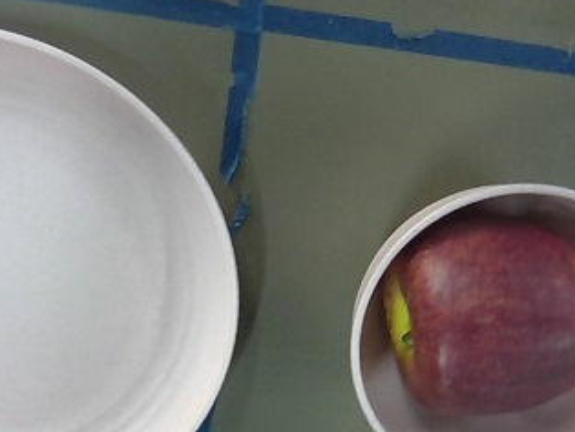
### Say the depth of point (411, 412).
About 32.1 cm from the camera.

### From the camera, how far is point (329, 246)?
The depth is 34.6 cm.

### Which of point (524, 217) and point (260, 411) is the camera farther from?
Probably point (260, 411).

### Say the depth of point (143, 358).
It's 34.4 cm away.

### Work out how far point (446, 141) is from the camera's viewpoint.
It's about 33.9 cm away.

